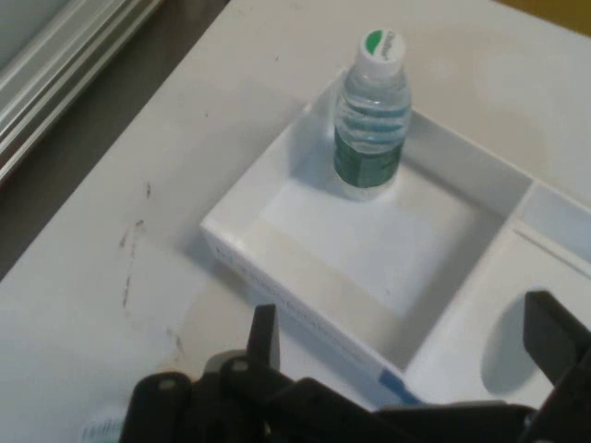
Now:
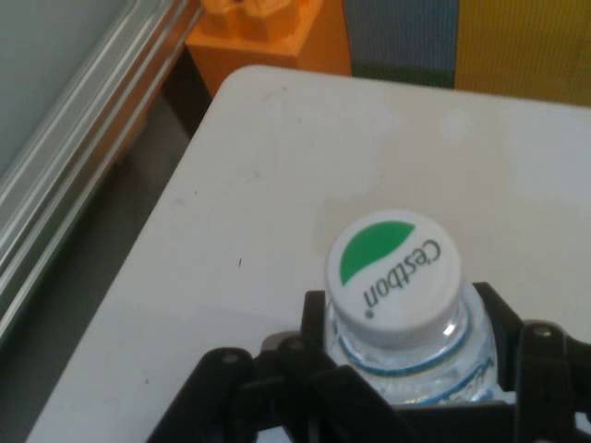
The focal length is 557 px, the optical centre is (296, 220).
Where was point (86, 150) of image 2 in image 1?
out of view
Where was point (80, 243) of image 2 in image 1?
[137, 41]
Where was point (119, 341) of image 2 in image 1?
[189, 90]
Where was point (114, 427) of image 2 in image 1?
[182, 139]
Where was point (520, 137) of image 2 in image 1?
[485, 17]
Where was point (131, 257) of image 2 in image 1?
[201, 40]
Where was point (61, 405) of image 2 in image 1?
[146, 120]
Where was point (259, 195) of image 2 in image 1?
[299, 17]
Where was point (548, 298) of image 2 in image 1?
[470, 116]
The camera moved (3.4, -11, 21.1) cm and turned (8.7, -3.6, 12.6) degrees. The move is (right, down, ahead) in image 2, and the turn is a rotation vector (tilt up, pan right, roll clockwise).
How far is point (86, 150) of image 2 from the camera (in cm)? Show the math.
Same point in image 1: out of view, so can't triangulate
Depth by eye ≈ 59.7 cm
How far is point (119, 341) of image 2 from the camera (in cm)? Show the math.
Same point in image 1: (189, 90)
Lens distortion: small
Without the rotation = (189, 90) rotated by (-8.7, 3.6, -12.6) degrees = (211, 199)
Shift in y = 199 - 341 = -142 px
Pixels from centre = 199 - 220 = -21 px
Depth = (focal length * move down - pixels from centre * move ahead) / shift = (557 * (-11) - (-21) * 21.1) / (-142) = (-6127 - (-443.1)) / (-142) = -5683.9 / (-142) = 40.0 cm
